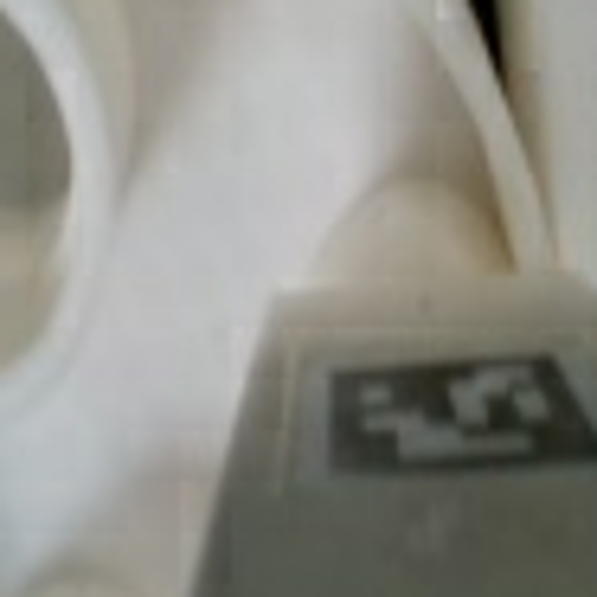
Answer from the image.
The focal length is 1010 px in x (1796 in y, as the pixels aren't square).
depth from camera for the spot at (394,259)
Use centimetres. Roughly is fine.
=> about 13 centimeters
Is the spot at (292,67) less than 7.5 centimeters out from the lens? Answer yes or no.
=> no
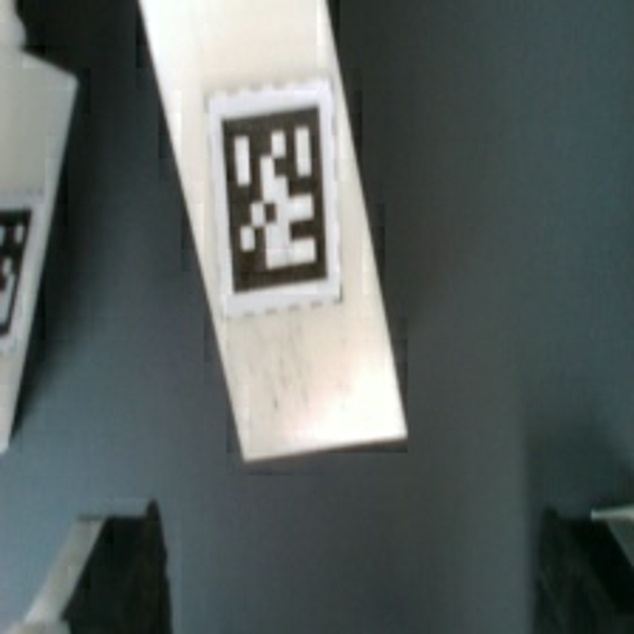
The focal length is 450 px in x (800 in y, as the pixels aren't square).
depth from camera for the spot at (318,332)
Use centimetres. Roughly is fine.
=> about 9 centimeters
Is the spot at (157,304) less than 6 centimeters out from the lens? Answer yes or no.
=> no
